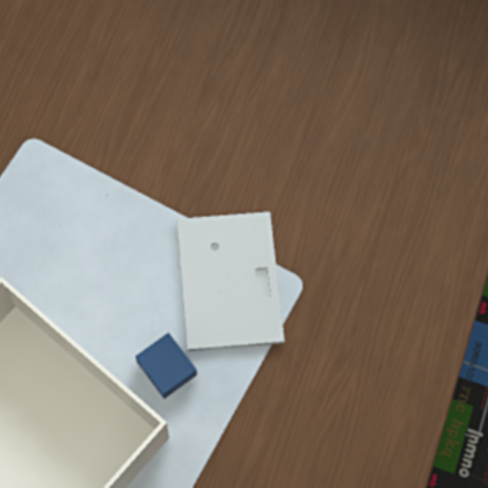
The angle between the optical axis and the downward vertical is 20°.
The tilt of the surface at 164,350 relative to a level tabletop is 0°.
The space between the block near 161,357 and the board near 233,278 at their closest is 0.7 centimeters.
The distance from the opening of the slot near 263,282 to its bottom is 0.4 centimeters.
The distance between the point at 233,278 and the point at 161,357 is 11.2 centimeters.
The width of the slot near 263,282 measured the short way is 1.3 centimeters.
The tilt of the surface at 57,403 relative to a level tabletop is 0°.
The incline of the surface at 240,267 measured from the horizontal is 0°.
